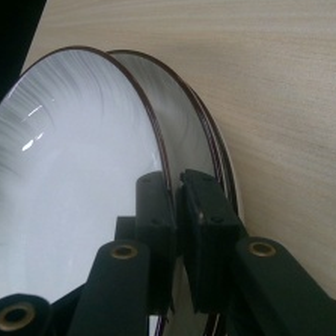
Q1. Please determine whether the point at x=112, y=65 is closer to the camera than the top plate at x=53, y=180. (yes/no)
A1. Yes

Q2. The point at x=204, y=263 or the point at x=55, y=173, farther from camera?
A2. The point at x=55, y=173

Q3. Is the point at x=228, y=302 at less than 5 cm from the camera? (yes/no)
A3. No

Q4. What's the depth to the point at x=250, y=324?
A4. 6.4 cm

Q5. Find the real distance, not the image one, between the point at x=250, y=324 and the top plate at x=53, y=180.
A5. 17.1 cm

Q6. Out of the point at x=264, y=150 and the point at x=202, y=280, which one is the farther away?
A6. The point at x=264, y=150

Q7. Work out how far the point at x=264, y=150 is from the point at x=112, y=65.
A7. 8.2 cm

